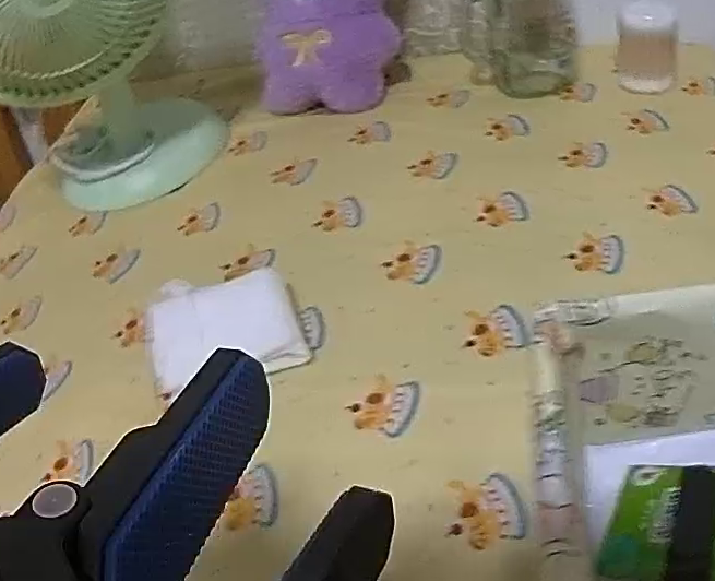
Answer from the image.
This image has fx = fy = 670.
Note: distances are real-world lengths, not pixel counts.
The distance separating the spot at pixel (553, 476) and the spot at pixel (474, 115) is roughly 43.1 cm.
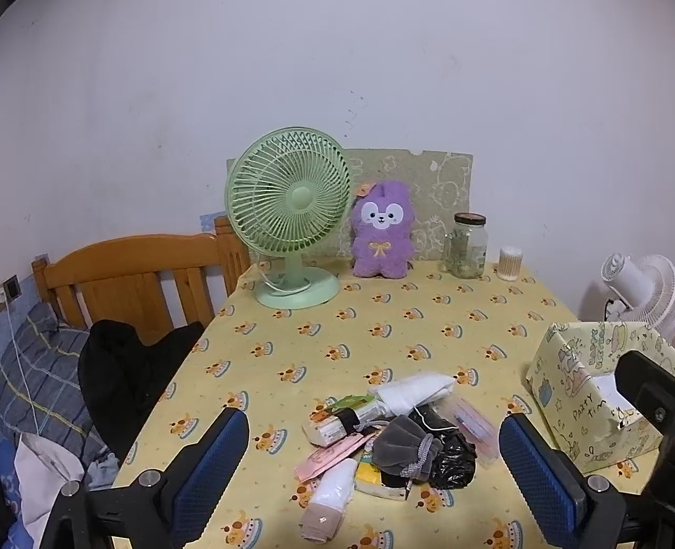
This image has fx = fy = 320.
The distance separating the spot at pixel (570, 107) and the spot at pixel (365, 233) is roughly 66.1 cm.
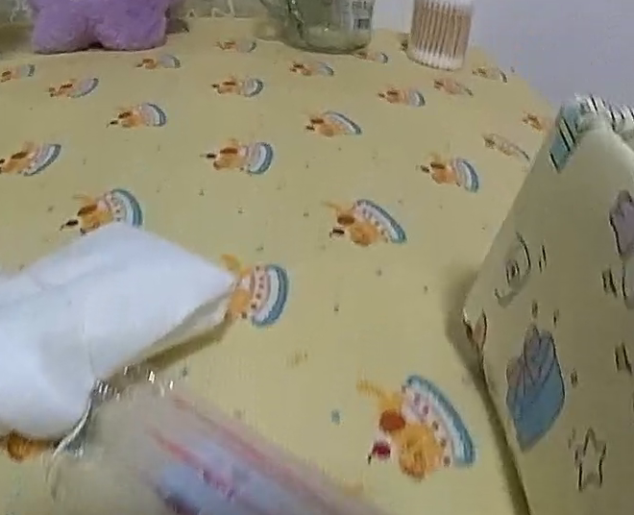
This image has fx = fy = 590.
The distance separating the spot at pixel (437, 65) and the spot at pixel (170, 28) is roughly 25.2 cm.
